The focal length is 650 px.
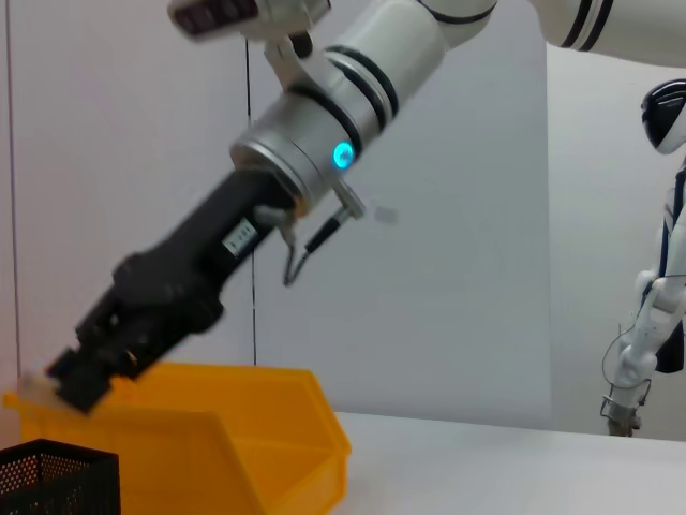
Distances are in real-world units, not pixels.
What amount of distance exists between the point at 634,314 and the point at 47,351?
1693mm

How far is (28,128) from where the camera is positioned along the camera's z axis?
1.882 ft

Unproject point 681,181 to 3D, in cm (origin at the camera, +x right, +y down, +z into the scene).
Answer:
(96.5, -22.0, 184.5)

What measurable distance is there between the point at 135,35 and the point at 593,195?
1840 millimetres

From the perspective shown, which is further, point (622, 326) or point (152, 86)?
point (622, 326)

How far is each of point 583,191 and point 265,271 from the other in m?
1.619

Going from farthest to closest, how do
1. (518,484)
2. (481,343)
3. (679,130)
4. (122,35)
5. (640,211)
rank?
(640,211) → (679,130) → (481,343) → (122,35) → (518,484)

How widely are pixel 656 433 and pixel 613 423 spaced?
46.1 centimetres

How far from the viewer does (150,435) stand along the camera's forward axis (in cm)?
42.5

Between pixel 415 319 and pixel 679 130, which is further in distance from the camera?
pixel 679 130

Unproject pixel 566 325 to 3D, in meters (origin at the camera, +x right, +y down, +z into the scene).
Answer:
(0.785, 0.222, 2.239)

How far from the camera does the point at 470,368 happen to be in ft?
2.691

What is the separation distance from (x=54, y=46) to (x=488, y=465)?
0.565 m

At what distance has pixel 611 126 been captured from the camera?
86.45 inches

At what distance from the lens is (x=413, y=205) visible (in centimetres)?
84.7

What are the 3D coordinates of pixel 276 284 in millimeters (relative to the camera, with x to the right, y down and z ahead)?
(-84, 34, 910)

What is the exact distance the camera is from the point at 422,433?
735 millimetres

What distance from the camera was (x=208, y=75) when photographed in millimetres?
845

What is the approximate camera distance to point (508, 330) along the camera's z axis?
80.7cm

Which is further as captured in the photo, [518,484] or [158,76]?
[158,76]

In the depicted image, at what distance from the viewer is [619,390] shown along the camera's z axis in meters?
1.870

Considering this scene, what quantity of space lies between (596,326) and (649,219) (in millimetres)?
390

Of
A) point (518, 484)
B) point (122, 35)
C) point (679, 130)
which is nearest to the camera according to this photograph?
point (518, 484)
